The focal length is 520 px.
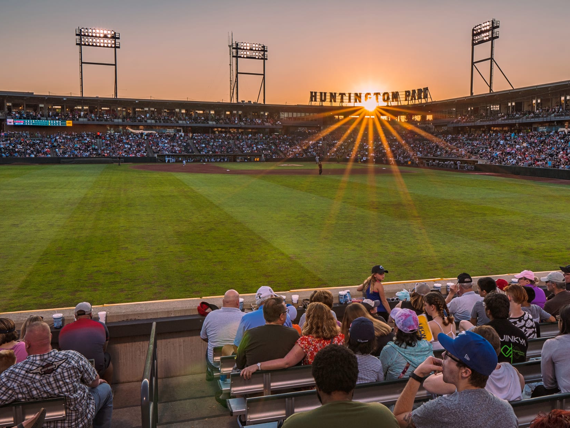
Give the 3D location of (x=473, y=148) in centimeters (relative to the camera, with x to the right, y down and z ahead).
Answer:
(2638, -917, 7139)

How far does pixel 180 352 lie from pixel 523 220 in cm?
1822

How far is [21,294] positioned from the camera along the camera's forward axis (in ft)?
39.9

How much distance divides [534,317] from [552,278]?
1.03 m

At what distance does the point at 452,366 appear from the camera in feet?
10.7

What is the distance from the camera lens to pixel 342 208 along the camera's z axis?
1016 inches

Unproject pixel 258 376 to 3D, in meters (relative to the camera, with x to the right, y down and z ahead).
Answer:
(-0.24, 1.51, 4.89)

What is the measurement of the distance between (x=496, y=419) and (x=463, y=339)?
521 millimetres

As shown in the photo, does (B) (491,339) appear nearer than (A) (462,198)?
Yes

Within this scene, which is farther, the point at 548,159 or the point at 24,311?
the point at 548,159

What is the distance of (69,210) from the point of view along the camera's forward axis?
25.5m

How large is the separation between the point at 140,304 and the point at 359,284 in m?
5.63

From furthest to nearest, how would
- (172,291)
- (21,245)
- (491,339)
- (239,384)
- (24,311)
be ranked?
(21,245) → (172,291) → (24,311) → (239,384) → (491,339)

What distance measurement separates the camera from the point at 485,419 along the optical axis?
3139 millimetres

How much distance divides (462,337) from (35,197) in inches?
1240

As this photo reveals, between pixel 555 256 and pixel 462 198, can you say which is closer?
pixel 555 256

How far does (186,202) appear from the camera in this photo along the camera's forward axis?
2822cm

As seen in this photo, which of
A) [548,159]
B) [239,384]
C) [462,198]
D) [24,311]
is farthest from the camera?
[548,159]

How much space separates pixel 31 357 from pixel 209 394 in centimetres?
250

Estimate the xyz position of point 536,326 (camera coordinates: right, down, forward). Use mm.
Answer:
(2975, 1329, 6002)

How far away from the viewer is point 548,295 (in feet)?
29.0

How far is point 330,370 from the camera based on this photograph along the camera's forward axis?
3.12 m

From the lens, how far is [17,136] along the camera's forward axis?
81.5 meters
